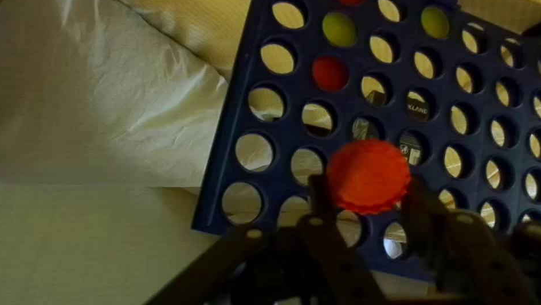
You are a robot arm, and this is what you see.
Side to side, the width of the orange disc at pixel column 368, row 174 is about 1.3 inches.
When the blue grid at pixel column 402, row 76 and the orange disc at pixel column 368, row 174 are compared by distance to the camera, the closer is the orange disc.
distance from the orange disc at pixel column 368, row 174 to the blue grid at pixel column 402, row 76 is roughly 5.0 inches
